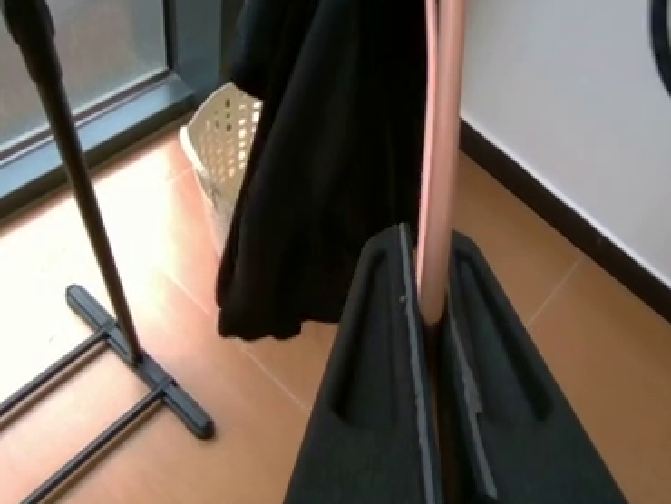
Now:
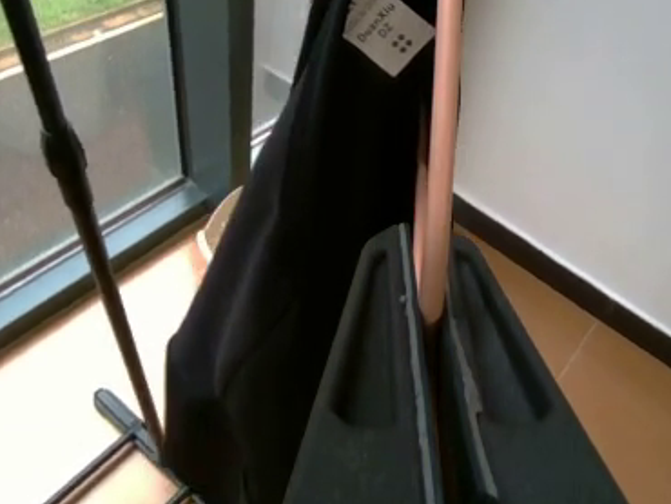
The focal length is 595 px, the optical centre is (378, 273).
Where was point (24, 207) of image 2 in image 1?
out of view
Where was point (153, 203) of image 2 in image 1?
[134, 95]
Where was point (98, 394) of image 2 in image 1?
[71, 290]
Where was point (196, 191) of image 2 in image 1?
[181, 85]
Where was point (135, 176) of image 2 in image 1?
[115, 64]
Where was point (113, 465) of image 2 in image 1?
[85, 361]
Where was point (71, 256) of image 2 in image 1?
[44, 144]
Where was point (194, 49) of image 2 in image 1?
out of view
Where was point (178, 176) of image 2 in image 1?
[162, 68]
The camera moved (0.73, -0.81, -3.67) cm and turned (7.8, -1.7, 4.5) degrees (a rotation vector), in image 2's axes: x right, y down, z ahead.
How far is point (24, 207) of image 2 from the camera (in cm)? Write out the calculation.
Match in image 1: out of view, so can't triangulate
Depth by eye ≈ 120.5 cm
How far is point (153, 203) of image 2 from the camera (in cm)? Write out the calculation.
Match in image 1: (134, 95)
Lens distortion: small
Corrected for the turn = (134, 95) rotated by (-7.8, 1.7, -4.5) degrees = (151, 200)
Parallax in y = 200 − 203 = -3 px, too small to triangulate
Depth by eye ≈ 148.5 cm
